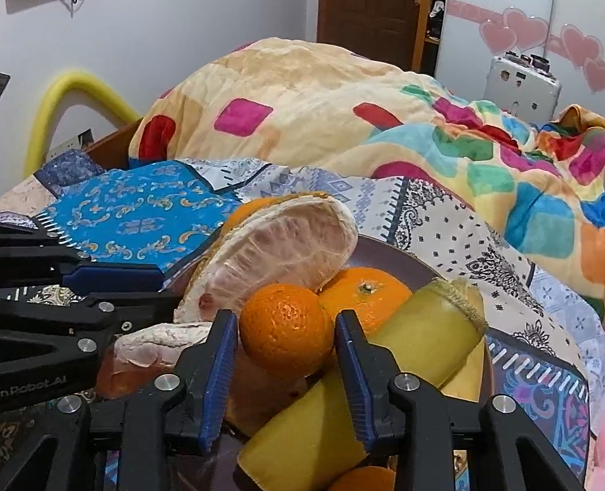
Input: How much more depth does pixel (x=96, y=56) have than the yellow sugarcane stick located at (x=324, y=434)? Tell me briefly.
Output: It's 33.1 in deeper.
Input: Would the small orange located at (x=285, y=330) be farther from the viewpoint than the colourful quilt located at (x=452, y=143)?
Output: no
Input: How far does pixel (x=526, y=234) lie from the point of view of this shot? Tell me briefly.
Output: 14.9 in or so.
